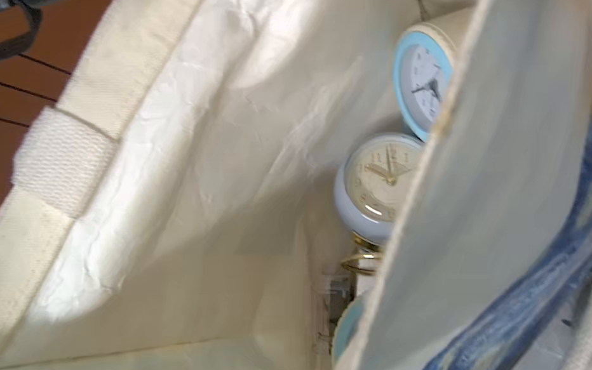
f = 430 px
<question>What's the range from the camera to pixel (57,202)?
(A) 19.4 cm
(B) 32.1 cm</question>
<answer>A</answer>
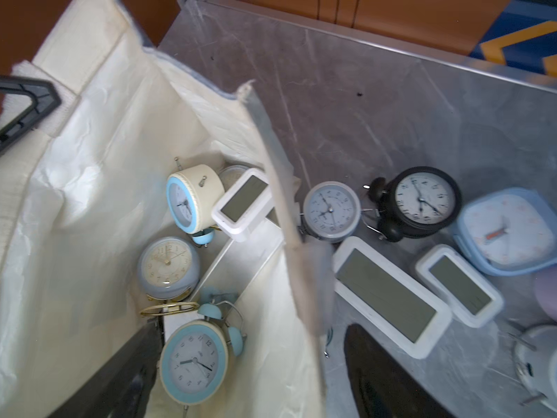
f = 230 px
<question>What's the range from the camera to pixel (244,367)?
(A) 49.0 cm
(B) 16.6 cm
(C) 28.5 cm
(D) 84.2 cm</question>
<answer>C</answer>
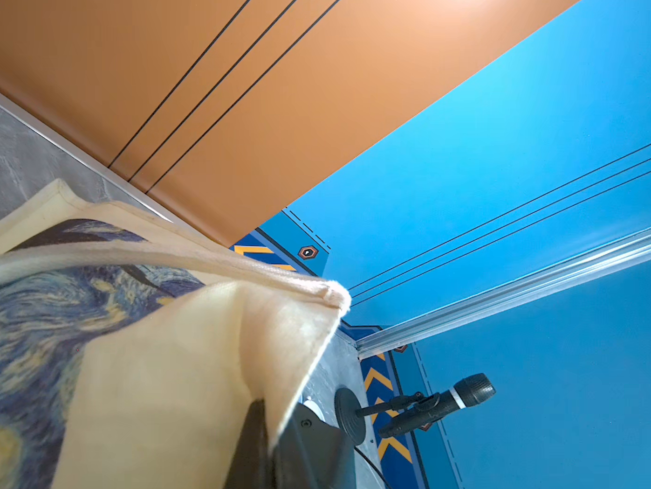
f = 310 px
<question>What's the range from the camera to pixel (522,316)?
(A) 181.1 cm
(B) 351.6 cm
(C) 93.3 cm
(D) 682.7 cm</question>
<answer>C</answer>
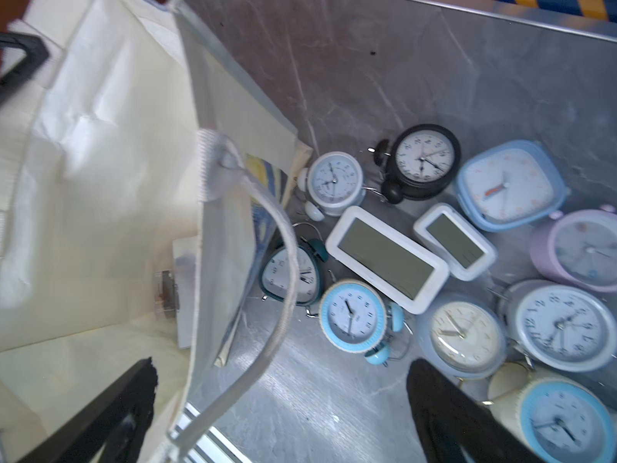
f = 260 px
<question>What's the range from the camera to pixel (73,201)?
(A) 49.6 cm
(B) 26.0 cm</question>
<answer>B</answer>
